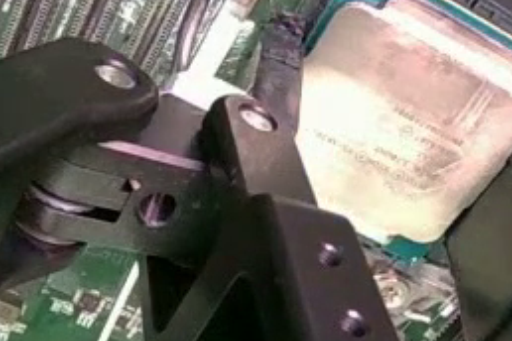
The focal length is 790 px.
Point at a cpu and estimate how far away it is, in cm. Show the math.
Location: (425, 106)
Endpoints: (303, 55), (499, 168)
Size in pixels = √((499 − 303)² + (168 − 55)²) = 226 px
Real size ≈ 4.3 cm
Distance = focal length × real size ÷ size in pixels = 790 × 4.3 ÷ 226 = 15.0 cm
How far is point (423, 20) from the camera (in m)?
0.14
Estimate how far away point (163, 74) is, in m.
0.15
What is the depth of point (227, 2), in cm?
14.1
